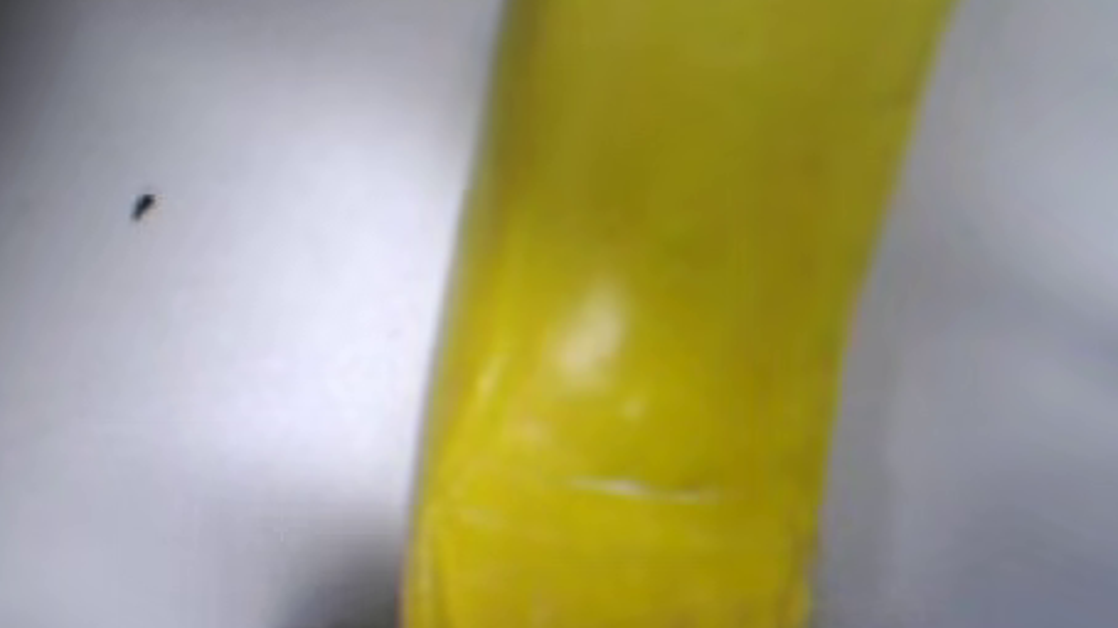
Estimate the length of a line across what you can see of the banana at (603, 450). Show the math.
Physical size ~ 3.4 cm
Endpoints: (424, 426), (822, 480)
Size in the image = sqrt((822 - 424)**2 + (480 - 426)**2) = 402 px
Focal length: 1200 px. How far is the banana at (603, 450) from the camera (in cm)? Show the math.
Distance from the camera = focal length * physical size / size in the image = 1200 * 3.4 / 402 = 10.1 cm
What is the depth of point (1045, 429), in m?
0.113
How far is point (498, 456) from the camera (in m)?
0.098
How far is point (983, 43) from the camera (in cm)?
10.6
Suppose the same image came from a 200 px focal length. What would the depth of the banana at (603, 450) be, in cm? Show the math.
Distance from the camera = focal length * physical size / size in the image = 200 * 3.4 / 402 = 1.7 cm
